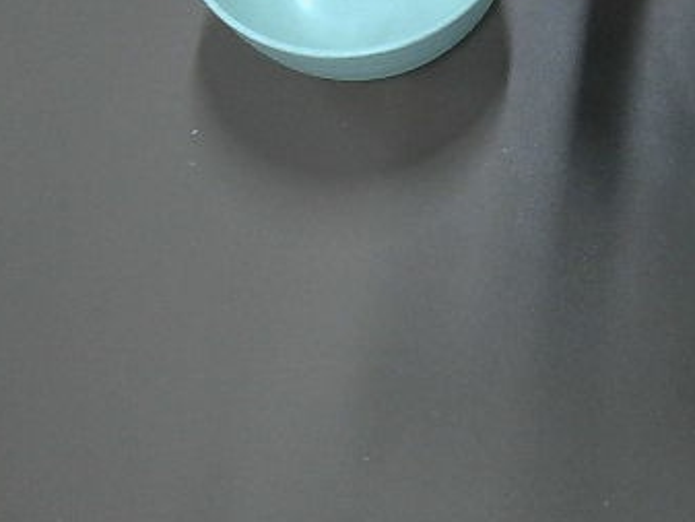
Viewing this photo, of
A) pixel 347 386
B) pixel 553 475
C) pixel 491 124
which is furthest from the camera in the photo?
pixel 491 124

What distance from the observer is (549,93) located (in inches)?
15.62

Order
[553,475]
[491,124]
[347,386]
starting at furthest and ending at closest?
1. [491,124]
2. [347,386]
3. [553,475]

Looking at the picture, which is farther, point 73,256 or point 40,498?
point 73,256

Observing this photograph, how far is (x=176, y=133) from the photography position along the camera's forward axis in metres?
0.42

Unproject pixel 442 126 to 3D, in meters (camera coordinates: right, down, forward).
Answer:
(0.040, -0.056, 0.401)

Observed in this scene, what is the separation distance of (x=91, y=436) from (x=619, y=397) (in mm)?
206

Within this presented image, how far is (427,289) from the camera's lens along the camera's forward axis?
0.38 m

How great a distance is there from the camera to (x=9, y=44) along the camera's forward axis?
1.488 feet

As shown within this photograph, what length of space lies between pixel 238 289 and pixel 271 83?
0.09 m

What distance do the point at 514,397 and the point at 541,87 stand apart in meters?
0.13

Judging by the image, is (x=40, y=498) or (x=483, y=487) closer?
(x=483, y=487)

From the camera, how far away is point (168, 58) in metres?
0.44

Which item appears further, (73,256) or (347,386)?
(73,256)

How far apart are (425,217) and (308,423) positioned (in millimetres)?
95

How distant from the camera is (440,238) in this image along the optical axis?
0.39m

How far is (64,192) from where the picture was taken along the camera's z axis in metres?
0.42

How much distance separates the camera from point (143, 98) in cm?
43.2

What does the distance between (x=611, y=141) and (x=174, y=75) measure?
0.627 ft

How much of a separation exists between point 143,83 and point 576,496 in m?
0.26

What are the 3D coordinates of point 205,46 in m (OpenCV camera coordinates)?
(-0.061, -0.094, 0.435)

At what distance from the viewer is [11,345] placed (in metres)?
0.41

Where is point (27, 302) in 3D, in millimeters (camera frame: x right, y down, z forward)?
(-130, 17, 410)
